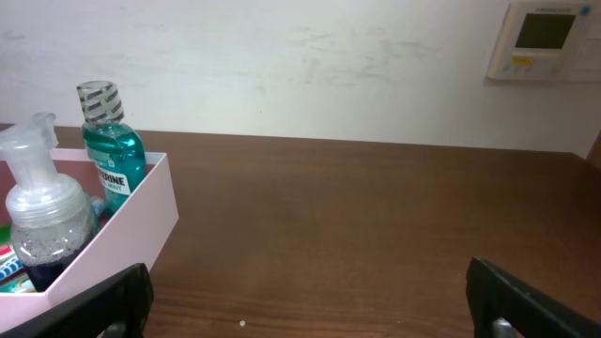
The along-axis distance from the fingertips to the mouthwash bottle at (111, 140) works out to 20.4 cm.
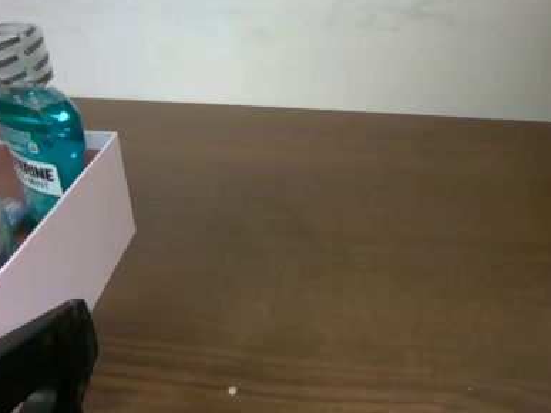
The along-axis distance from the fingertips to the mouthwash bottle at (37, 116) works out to 20.4 cm.
